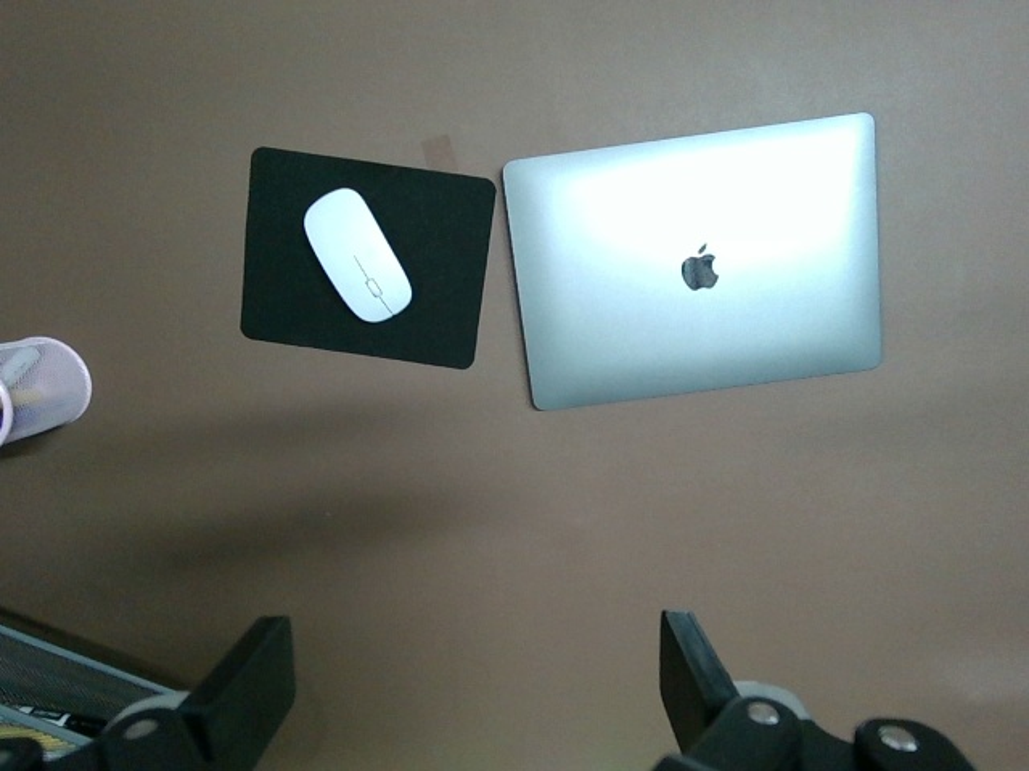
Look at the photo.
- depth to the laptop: 52.2 cm
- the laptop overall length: 30.4 cm
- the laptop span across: 21.0 cm
